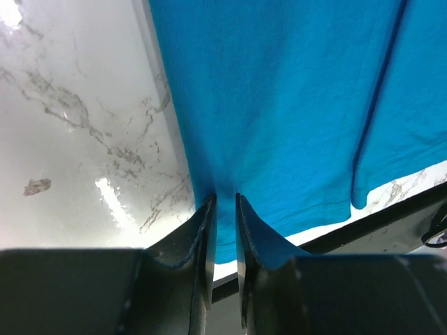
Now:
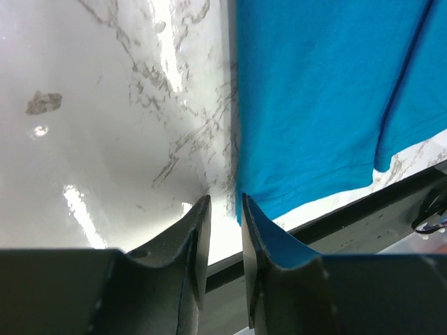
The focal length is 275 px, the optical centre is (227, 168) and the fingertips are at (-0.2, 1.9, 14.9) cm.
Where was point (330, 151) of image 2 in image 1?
[298, 192]
